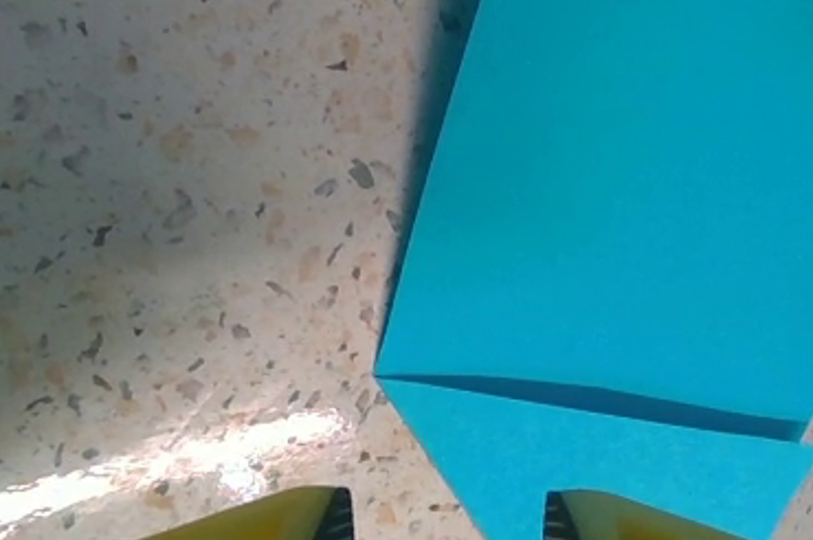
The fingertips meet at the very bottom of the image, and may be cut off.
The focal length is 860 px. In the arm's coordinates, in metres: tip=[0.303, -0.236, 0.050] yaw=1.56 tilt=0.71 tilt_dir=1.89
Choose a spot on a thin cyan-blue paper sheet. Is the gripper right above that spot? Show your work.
Thin cyan-blue paper sheet: pixel (741, 23)
Where the gripper would land: (275, 396)
Error right in the image: about 0.069 m
Error up in the image: about 0.052 m
Image right, in the arm's axes = (cos(yaw), sin(yaw)) = (cos(1.56), sin(1.56)) = (0.011, 1.000)
Image up, in the arm's axes = (-sin(yaw), cos(yaw)) = (-1.000, 0.011)
Move = error right * image right + error up * image up = 0.069 * (0.011, 1.000) + 0.052 * (-1.000, 0.011) = (-0.051, 0.070) m
New position = tip + move = (0.303, -0.236) + (-0.051, 0.070) = (0.252, -0.166) m
Distance to move = sqrt((-0.051)^2 + 0.070^2) = 0.087 m
Lined up (within 0.02 m)? 0.087 >= 0.02, so no
